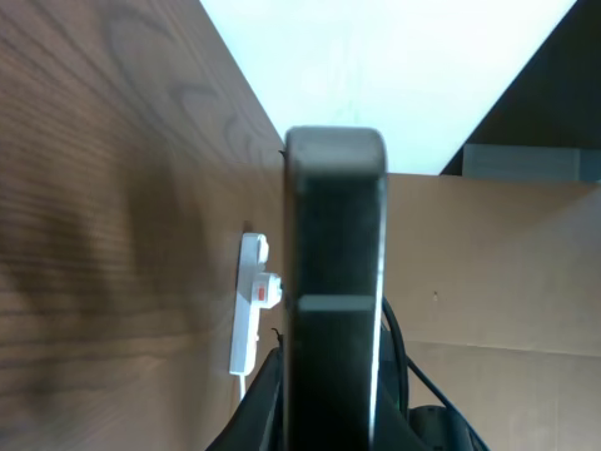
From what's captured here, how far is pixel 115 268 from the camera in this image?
30.5cm

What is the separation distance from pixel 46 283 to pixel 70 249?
0.083ft

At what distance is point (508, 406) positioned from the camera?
2.956ft

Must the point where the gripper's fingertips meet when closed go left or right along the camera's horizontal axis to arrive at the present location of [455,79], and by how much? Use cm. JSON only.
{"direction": "right", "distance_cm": 19.6}

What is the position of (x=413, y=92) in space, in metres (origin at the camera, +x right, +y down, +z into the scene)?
(0.161, -0.189, 0.566)

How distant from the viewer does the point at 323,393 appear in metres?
0.060

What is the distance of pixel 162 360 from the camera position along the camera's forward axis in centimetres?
38.7

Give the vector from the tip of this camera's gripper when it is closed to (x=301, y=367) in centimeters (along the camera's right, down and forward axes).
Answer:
(-0.6, -1.3, -3.5)

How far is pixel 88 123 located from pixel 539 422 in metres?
1.056

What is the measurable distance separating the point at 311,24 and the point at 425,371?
2.657 feet

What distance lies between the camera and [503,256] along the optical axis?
938 mm

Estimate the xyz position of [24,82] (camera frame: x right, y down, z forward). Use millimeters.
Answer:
(-139, -73, 215)

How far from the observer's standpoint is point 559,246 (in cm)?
91.9

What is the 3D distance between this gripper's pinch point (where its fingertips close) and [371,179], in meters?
0.056

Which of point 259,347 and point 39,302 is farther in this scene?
point 259,347

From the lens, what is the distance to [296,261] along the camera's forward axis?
2.27 inches

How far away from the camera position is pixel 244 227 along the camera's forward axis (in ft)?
2.053

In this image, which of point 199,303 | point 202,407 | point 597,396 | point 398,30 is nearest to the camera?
point 398,30

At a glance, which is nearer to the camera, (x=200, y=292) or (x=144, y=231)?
(x=144, y=231)

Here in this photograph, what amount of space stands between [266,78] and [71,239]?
38.7 centimetres

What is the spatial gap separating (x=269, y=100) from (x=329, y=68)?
15.3 centimetres

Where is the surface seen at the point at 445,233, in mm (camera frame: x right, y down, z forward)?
(352, 20, 967)

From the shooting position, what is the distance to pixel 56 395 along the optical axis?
254 millimetres

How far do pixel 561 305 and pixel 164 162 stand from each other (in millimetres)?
940

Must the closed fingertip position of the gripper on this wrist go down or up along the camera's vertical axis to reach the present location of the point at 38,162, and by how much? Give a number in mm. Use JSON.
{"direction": "up", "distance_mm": 68}

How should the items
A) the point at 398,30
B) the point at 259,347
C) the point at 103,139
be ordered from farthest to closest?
the point at 259,347, the point at 398,30, the point at 103,139

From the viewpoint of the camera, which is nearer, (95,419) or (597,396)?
(95,419)
